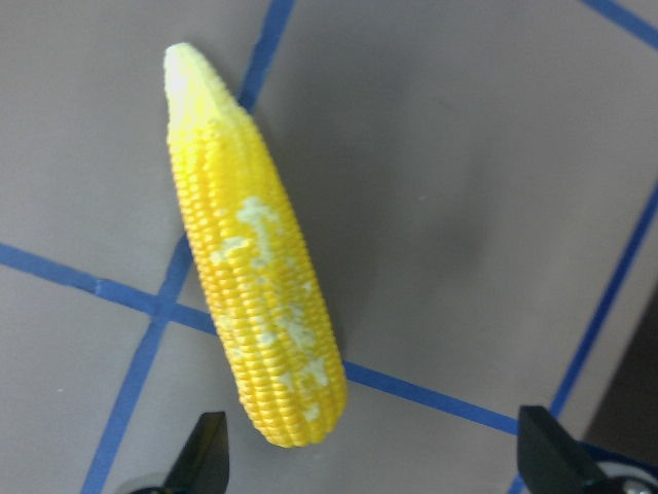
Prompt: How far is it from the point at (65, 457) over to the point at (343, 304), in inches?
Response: Straight line: 6.5 in.

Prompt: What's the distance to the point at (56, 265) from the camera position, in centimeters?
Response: The depth is 22.7 cm.

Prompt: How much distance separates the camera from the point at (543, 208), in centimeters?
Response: 27.0 cm, roughly.

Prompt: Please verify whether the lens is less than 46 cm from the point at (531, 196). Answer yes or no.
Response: yes

